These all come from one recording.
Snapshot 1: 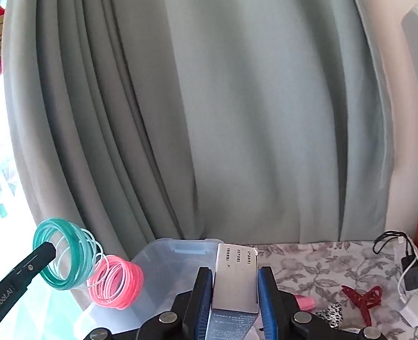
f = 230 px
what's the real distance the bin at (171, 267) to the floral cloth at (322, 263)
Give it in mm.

Just about 377mm.

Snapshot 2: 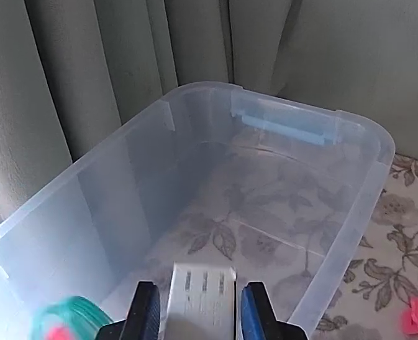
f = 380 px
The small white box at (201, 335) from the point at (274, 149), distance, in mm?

About 262mm, straight-line.

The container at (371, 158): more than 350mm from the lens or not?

No.

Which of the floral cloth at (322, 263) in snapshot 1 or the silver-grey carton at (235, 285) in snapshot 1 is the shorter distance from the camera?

It's the silver-grey carton.

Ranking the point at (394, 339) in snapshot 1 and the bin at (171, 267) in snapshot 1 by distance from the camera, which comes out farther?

It would be the bin at (171, 267) in snapshot 1.

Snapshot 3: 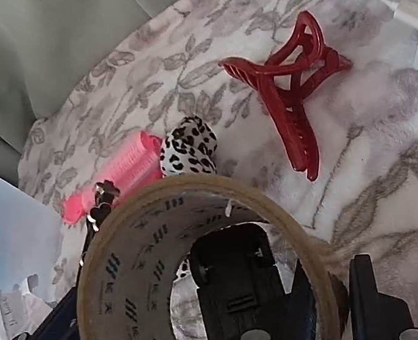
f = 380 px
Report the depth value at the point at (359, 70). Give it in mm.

Depth: 202mm.

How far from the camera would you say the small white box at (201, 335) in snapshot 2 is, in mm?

111mm.

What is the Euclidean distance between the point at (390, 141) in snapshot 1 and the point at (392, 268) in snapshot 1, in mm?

The distance is about 297mm.

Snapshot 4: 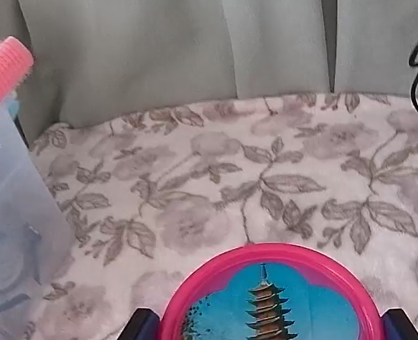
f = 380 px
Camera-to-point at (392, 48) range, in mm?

About 353mm from the camera.

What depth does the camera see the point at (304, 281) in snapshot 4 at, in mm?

Roughly 114mm from the viewpoint.

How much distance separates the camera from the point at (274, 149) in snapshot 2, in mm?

It's roughly 355mm from the lens.

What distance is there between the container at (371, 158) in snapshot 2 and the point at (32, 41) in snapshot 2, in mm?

roughly 267mm

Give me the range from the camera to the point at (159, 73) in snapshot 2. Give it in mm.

The depth is 462mm.

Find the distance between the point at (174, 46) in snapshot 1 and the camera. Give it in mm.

475mm, roughly.

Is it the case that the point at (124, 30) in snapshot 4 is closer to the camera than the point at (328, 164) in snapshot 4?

No.

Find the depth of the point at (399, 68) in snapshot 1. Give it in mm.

Its depth is about 336mm.

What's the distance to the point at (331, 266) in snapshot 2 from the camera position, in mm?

Around 190mm.

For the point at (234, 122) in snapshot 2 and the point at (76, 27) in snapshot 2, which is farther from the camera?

Farther: the point at (234, 122) in snapshot 2

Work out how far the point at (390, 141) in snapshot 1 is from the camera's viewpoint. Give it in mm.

Around 350mm.

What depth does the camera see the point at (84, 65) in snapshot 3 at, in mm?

That's 487mm.

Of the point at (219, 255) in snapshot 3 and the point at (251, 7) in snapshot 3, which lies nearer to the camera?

the point at (219, 255) in snapshot 3

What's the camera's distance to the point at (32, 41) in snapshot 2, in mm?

It's about 246mm away.

